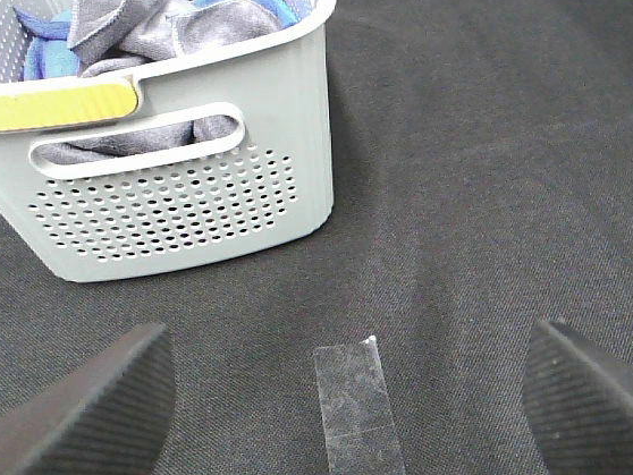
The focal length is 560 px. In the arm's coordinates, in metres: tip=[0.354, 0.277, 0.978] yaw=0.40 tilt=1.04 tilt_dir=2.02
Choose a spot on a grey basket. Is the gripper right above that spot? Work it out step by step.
Grey basket: pixel (214, 206)
Where the gripper would land: below the picture
Offset right in the picture: about -0.101 m
Offset up in the picture: about 0.196 m
Picture right, in the arm's axes = (cos(yaw), sin(yaw)) = (cos(0.40), sin(0.40)) = (0.921, 0.389)
Picture up, in the arm's axes = (-sin(yaw), cos(yaw)) = (-0.389, 0.921)
Move = offset right * picture right + offset up * picture up = -0.101 * (0.921, 0.389) + 0.196 * (-0.389, 0.921) = (-0.169, 0.141) m
Target = tip + move = (0.354, 0.277) + (-0.169, 0.141) = (0.185, 0.418) m
Distance to move = sqrt((-0.169)^2 + 0.141^2) = 0.220 m
Lined up (within 0.02 m)? 0.220 >= 0.02, so no
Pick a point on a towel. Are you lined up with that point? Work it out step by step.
Towel: pixel (175, 25)
Where the gripper would land: below the picture
Offset right in the picture: about -0.144 m
Offset up in the picture: about 0.347 m
Picture right, in the arm's axes = (cos(yaw), sin(yaw)) = (cos(0.40), sin(0.40)) = (0.921, 0.389)
Picture up, in the arm's axes = (-sin(yaw), cos(yaw)) = (-0.389, 0.921)
Move = offset right * picture right + offset up * picture up = -0.144 * (0.921, 0.389) + 0.347 * (-0.389, 0.921) = (-0.268, 0.264) m
Target = tip + move = (0.354, 0.277) + (-0.268, 0.264) = (0.086, 0.541) m
Distance to move = sqrt((-0.268)^2 + 0.264^2) = 0.376 m
Lined up (within 0.02 m)? 0.376 >= 0.02, so no
